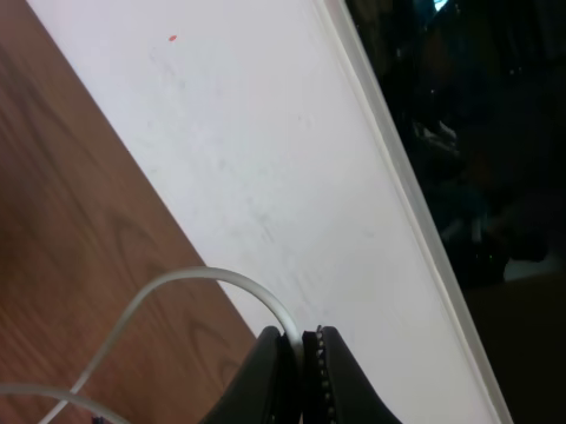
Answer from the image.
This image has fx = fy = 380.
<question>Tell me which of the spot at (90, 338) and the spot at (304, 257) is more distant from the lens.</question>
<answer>spot at (304, 257)</answer>
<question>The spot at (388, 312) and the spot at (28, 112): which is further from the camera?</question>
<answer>spot at (388, 312)</answer>
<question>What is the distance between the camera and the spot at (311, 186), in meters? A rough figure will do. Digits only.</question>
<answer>0.55</answer>
